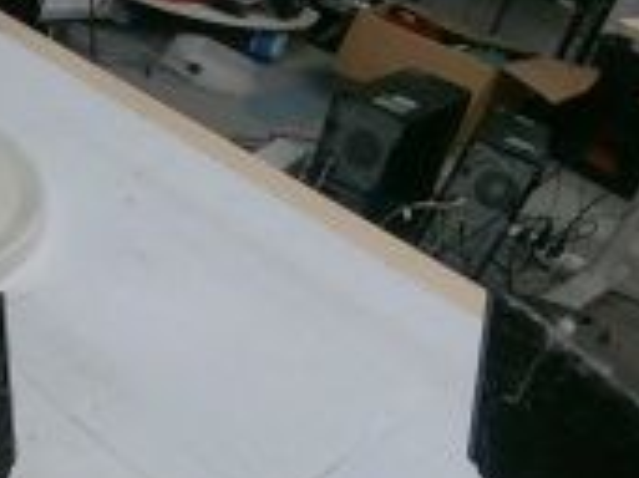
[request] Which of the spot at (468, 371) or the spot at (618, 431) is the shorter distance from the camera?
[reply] the spot at (618, 431)
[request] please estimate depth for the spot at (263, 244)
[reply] 44.0 centimetres
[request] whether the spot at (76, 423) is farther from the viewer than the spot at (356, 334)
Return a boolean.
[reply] false
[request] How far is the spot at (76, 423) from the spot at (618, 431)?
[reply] 23.4 centimetres
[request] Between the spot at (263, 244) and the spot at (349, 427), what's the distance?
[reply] 13.8 centimetres
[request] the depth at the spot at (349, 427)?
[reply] 33.1 centimetres
